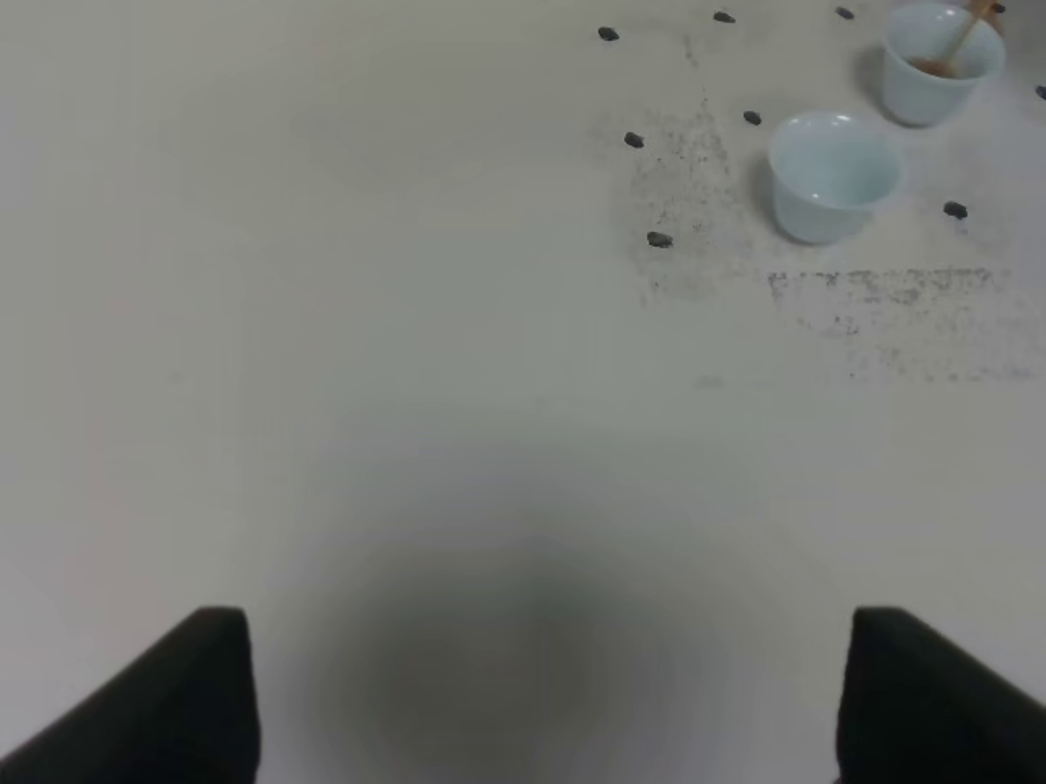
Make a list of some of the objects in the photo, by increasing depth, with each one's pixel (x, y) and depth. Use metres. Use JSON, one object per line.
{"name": "white cup", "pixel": [829, 169], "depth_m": 0.425}
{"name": "white cup", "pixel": [914, 97], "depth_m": 0.458}

